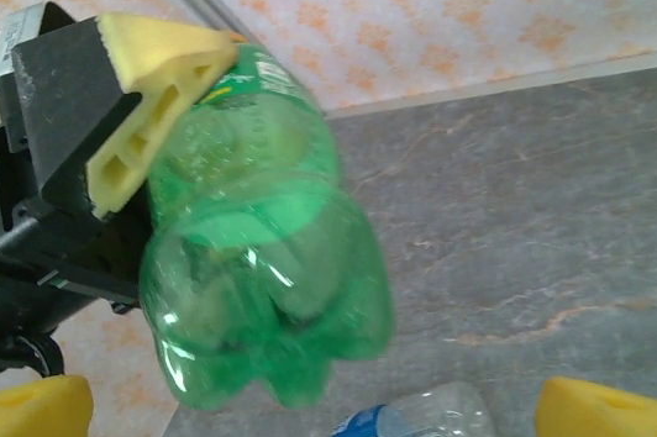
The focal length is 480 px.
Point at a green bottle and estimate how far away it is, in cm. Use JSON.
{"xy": [263, 283], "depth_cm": 10.1}
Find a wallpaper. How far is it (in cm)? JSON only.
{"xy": [378, 12], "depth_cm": 62.4}
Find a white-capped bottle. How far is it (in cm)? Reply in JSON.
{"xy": [439, 428], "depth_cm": 35.0}
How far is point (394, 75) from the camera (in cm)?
71.4
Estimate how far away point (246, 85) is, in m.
0.142
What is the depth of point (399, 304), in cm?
51.2
